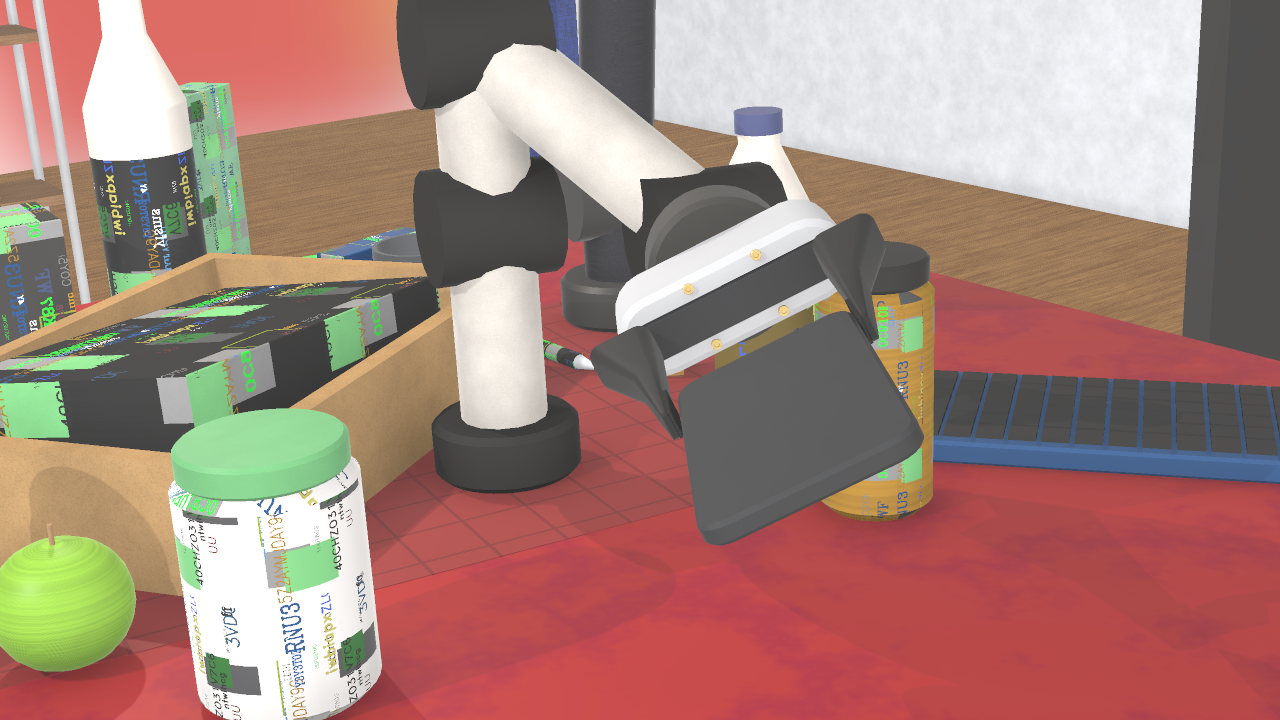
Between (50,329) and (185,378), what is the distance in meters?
0.257

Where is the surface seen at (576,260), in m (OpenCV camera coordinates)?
(-0.057, -0.089, 1.470)

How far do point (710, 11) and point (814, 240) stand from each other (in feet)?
15.454

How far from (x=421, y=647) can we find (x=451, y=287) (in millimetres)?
248

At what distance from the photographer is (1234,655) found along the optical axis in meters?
0.751

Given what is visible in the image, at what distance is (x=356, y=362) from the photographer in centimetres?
103.1

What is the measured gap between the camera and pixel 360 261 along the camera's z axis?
47.36 inches

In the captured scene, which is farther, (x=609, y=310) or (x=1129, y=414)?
(x=609, y=310)

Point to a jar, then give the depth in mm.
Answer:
(275, 565), 701 mm

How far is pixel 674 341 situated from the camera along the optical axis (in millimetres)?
744

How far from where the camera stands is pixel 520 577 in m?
0.864

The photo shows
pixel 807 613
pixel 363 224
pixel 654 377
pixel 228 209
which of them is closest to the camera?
pixel 654 377

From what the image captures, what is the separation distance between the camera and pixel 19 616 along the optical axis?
2.485 ft

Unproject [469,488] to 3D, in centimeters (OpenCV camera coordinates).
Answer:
(-10.0, 7.6, 97.1)

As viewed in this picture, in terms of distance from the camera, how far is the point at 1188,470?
0.940 meters

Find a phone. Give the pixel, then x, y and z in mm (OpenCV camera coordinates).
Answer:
(791,427), at (50, 22, 547)

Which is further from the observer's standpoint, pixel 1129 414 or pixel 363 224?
pixel 363 224

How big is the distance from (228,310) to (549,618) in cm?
38.1

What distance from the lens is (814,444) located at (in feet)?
1.716
